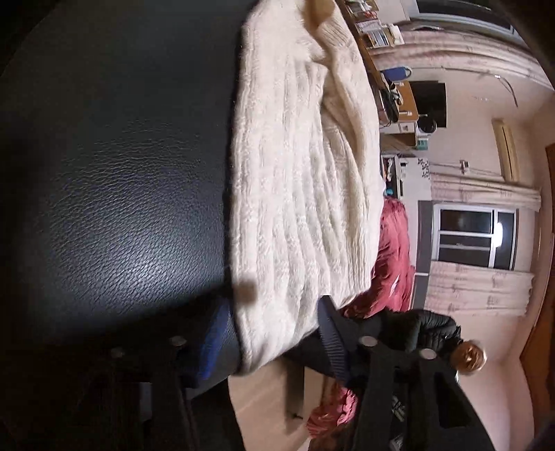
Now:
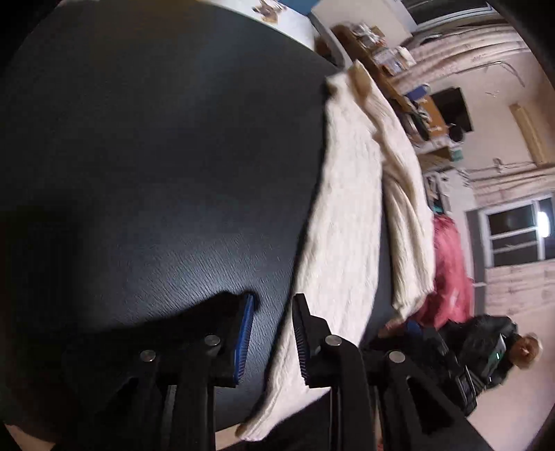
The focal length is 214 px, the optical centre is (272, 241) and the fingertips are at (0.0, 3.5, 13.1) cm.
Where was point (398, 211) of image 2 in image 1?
[331, 164]
